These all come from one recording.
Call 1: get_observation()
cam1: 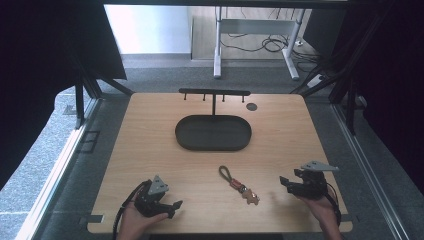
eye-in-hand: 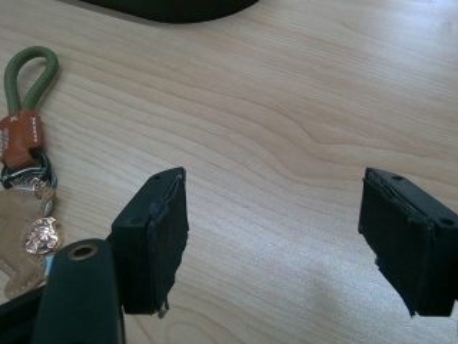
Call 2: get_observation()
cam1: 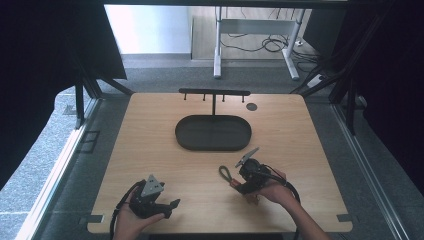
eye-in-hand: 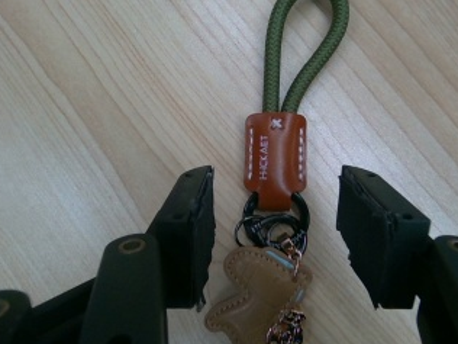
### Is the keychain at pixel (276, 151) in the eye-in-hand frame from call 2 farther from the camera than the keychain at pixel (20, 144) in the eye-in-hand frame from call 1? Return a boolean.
false

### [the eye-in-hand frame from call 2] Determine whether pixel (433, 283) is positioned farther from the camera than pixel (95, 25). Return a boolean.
false

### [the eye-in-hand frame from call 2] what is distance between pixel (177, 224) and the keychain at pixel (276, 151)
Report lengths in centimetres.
6.5

